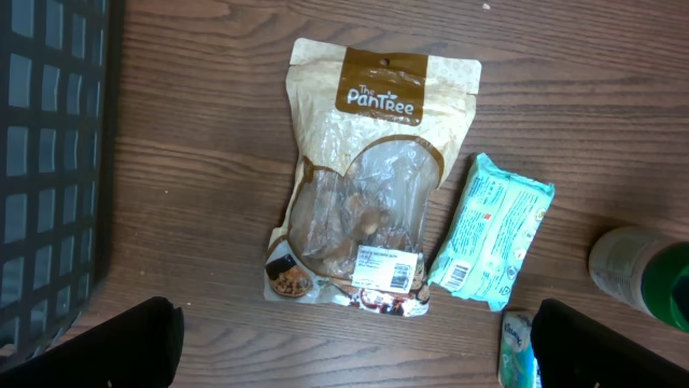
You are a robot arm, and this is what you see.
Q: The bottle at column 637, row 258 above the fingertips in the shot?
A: Yes.
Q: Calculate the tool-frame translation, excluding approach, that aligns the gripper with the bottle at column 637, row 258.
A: Right by 23.5 cm and down by 9.6 cm.
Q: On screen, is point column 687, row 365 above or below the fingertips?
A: Below.
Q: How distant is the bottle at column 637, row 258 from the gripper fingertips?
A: 29.9 cm.
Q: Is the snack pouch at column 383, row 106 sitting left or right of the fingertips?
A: Right.
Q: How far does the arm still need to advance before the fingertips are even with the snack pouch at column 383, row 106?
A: 21.0 cm.
